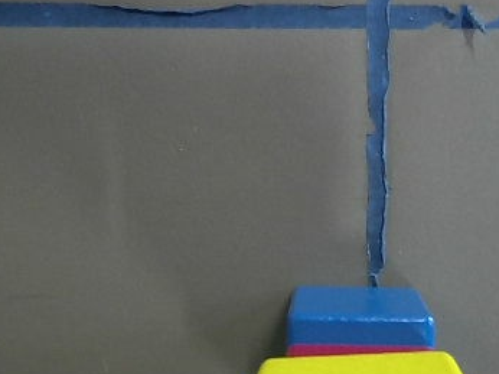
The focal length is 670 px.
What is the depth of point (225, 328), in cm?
27.4
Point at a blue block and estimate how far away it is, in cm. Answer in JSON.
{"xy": [384, 316], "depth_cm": 22.6}
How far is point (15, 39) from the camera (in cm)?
27.4
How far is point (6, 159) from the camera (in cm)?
27.4
